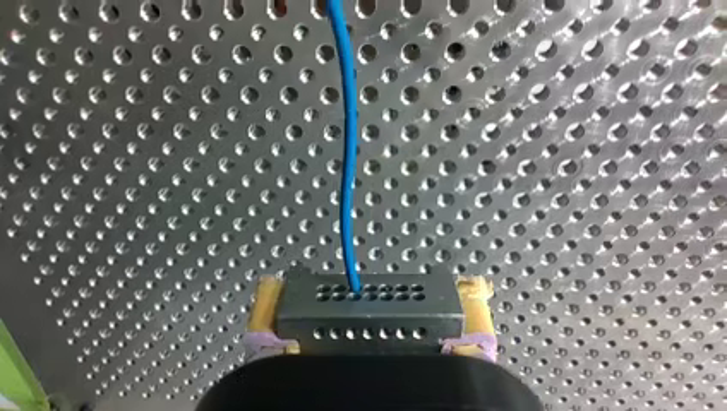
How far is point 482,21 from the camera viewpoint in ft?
0.75

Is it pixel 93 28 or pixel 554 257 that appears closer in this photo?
pixel 93 28

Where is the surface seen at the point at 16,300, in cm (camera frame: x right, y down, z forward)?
(-24.5, 5.6, 36.2)

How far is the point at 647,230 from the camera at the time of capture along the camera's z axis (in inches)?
11.25

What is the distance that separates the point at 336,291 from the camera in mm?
115

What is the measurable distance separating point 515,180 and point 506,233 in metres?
0.04

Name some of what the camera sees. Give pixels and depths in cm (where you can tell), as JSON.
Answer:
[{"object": "limp-looking cable", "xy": [348, 154]}, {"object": "stiff connector", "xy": [369, 303], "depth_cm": 11.1}]

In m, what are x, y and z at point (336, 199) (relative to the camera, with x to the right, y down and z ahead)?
(-0.016, -0.012, 0.294)

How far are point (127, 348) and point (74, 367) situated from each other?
57 mm

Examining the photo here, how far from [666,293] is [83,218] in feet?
1.18

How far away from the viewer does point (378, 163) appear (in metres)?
0.28

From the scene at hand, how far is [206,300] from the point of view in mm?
344

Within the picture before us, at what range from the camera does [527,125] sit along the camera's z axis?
0.25 metres

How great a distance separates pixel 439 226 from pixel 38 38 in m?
0.23

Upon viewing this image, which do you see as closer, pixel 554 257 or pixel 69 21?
pixel 69 21

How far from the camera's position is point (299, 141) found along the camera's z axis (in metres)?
0.27

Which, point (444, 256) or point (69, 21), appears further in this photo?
point (444, 256)

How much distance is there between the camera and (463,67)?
24.0 cm
